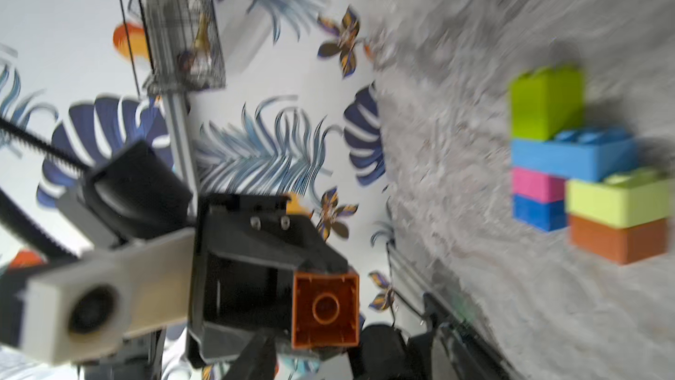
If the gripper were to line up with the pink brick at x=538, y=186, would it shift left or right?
Right
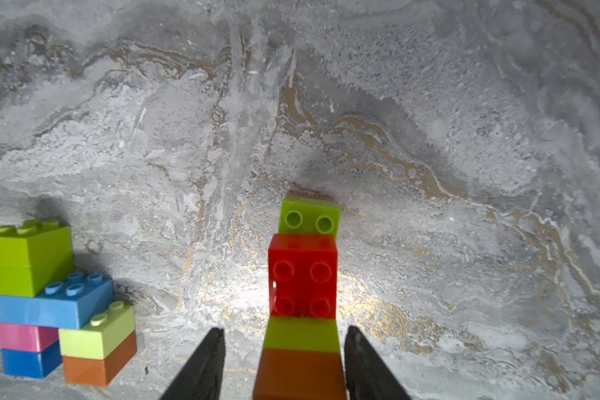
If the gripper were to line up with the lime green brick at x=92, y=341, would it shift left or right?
Left
